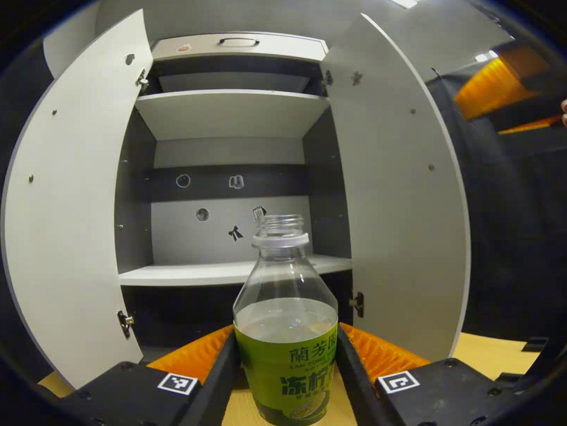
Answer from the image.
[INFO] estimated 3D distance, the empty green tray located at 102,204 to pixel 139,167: Empty green tray not visible.
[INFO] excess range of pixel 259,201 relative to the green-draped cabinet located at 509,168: No green-draped cabinet in view.
